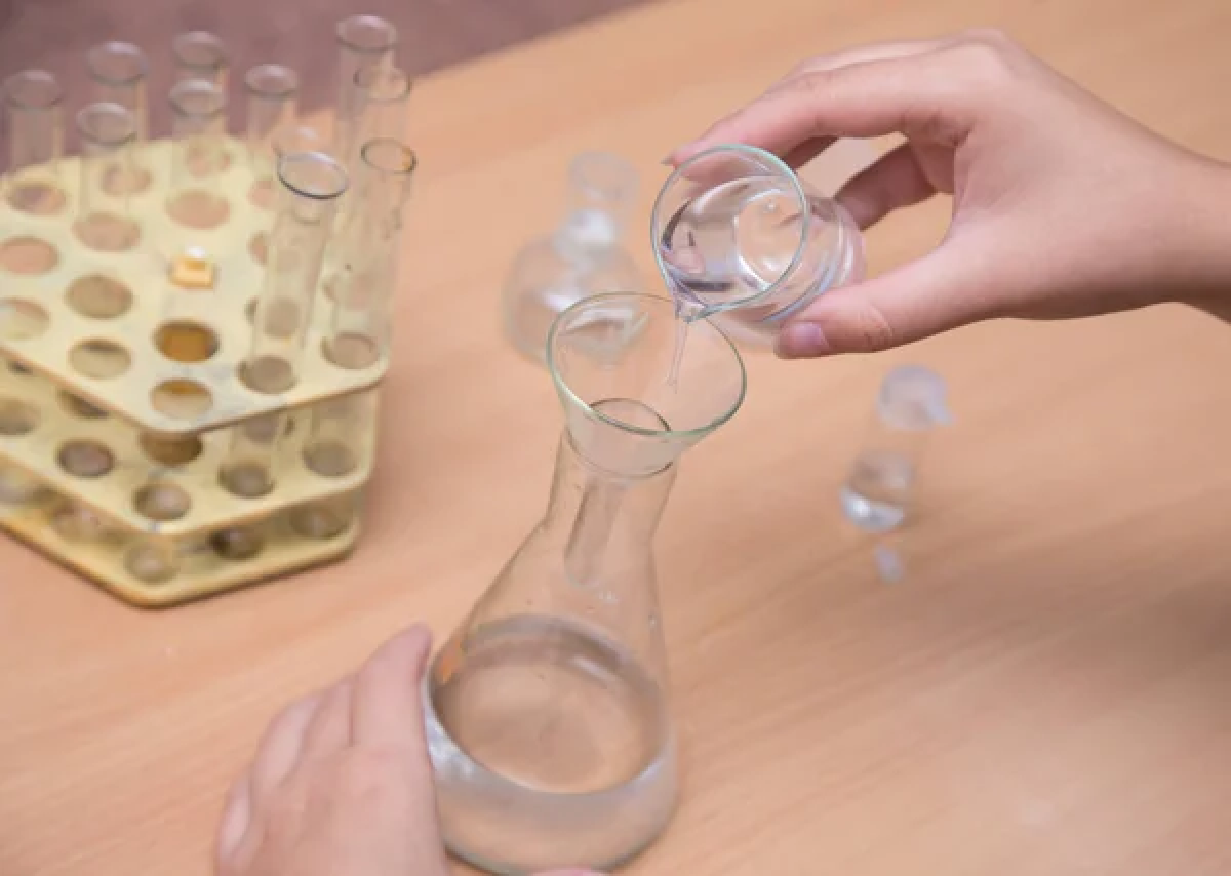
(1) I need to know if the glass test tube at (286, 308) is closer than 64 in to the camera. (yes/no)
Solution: yes
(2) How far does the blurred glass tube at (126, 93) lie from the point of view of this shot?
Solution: The distance between the camera and the blurred glass tube at (126, 93) comes out to 35.8 in.
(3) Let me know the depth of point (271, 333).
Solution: From the lens, point (271, 333) is about 34.3 in away.
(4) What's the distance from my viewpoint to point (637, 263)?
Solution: The camera is separated from point (637, 263) by 40.4 in.
